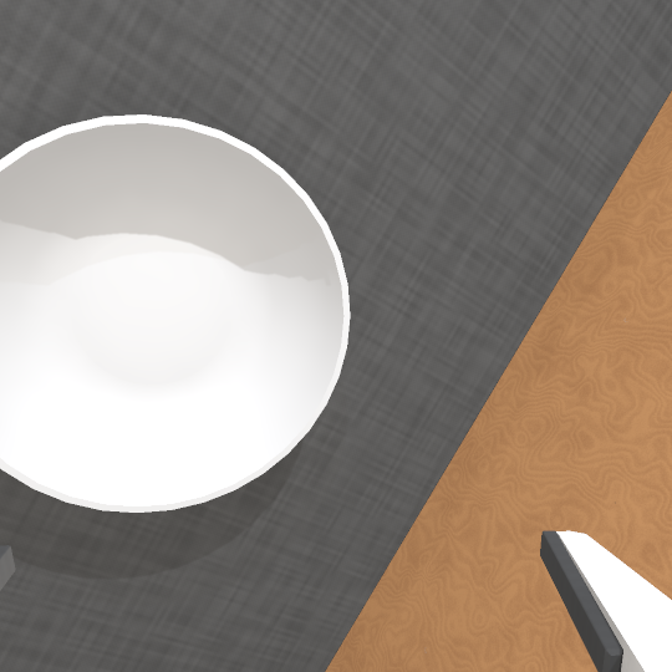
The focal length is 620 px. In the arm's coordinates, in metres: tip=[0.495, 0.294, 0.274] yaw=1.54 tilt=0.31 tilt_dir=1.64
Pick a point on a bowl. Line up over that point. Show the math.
Bowl: at (135, 314)
Spot straight below the gripper: (177, 298)
Error right in the picture ≈ -0.019 m
Error up in the picture ≈ -0.006 m
Picture right, in the arm's axes = (cos(yaw), sin(yaw)) = (cos(1.54), sin(1.54)) = (0.031, 1.000)
Picture up, in the arm's axes = (-sin(yaw), cos(yaw)) = (-1.000, 0.031)
Move = error right × picture right + error up × picture up = -0.019 × (0.031, 1.000) + (-0.006) × (-1.000, 0.031) = (0.005, -0.019) m
New position = tip + move = (0.495, 0.294) + (0.005, -0.019) = (0.500, 0.275) m
Distance to move = √(0.005² + (-0.019)²) = 0.01965 m
Lined up already (within 0.02 m)? 0.01965 < 0.02, so yes
